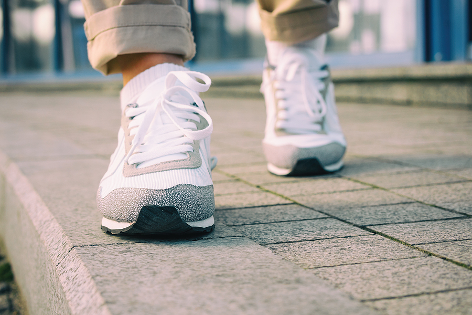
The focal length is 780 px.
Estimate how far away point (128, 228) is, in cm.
67.1
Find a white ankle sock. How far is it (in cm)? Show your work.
Position in the image: (145, 81)
Opposite edges: (119, 97), (173, 63)
Size in pixels = √((173 − 119)² + (97 − 63)²) = 64 px
Actual size ≈ 6.3 cm
Depth = focal length × actual size ÷ size in pixels = 780 × 6.3 ÷ 64 = 76.8 cm
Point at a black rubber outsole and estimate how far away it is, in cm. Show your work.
Position in the image: (159, 223)
Opposite edges: (102, 226), (214, 224)
Size in pixels = √((214 − 102)² + (226 − 224)²) = 112 px
Actual size ≈ 9.6 cm
Depth = focal length × actual size ÷ size in pixels = 780 × 9.6 ÷ 112 = 66.9 cm
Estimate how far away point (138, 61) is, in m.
0.786
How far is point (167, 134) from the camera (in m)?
0.723
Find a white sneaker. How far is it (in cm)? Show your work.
Position in the image: (161, 162)
Opposite edges: (145, 233), (181, 71)
Size in pixels = √((181 − 145)² + (233 − 71)²) = 166 px
Actual size ≈ 15.1 cm
Depth = focal length × actual size ÷ size in pixels = 780 × 15.1 ÷ 166 = 71.0 cm
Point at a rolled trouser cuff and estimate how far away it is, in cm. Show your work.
Position in the image: (138, 33)
Opposite edges: (88, 40), (189, 26)
Size in pixels = √((189 − 88)² + (40 − 26)²) = 102 px
Actual size ≈ 10.0 cm
Depth = focal length × actual size ÷ size in pixels = 780 × 10.0 ÷ 102 = 76.5 cm
